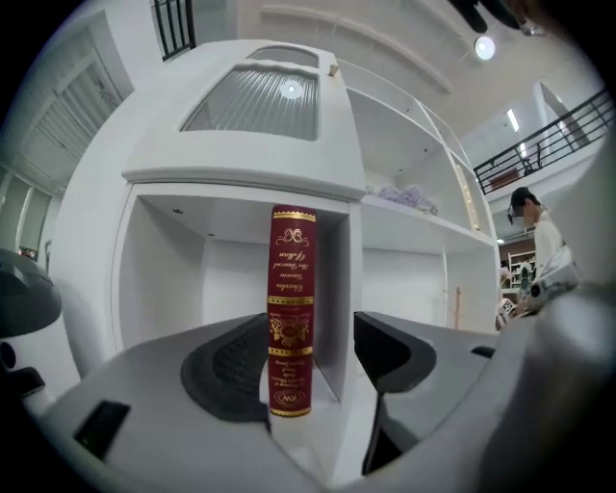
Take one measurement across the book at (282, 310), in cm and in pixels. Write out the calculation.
True size: about 4.2 cm
Opposite edges: (266, 310), (313, 312)
Apparent size = sqrt((313 - 266)^2 + (312 - 310)^2) = 47 px
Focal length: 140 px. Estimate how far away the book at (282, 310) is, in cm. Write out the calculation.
Distance = focal length * true size / apparent size = 140 * 4.2 / 47 = 12.5 cm
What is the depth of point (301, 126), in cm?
15.9
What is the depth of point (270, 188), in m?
0.143
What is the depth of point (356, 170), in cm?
15.7
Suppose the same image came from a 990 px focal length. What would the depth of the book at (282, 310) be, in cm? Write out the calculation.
Distance = focal length * true size / apparent size = 990 * 4.2 / 47 = 88.5 cm
